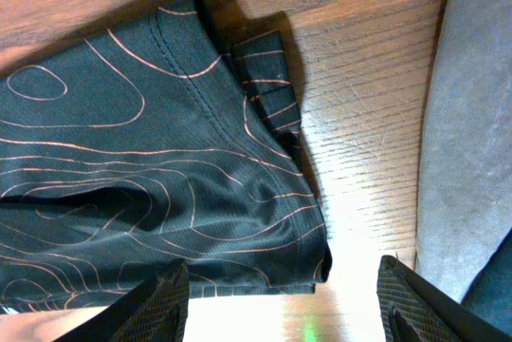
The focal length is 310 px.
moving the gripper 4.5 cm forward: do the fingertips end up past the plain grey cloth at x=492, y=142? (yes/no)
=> No
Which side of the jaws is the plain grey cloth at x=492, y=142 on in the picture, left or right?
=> right
